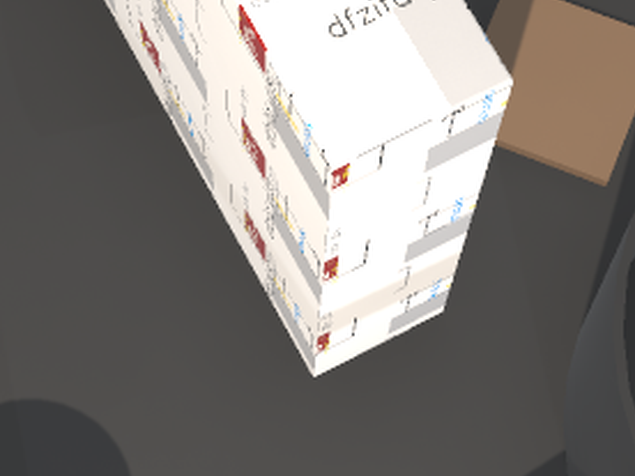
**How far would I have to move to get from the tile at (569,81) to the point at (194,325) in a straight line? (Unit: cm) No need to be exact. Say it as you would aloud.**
Sixteen centimetres.

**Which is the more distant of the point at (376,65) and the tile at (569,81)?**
The tile at (569,81).

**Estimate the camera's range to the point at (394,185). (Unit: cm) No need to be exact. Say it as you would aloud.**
Fifty-one centimetres.

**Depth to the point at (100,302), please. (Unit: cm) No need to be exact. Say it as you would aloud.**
Sixty-seven centimetres.

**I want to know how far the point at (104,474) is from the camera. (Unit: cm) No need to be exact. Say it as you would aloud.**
Sixty-five centimetres.

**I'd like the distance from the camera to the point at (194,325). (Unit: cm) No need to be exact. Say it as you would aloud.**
Sixty-six centimetres.

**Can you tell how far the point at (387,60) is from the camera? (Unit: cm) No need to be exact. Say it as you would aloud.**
Forty-eight centimetres.

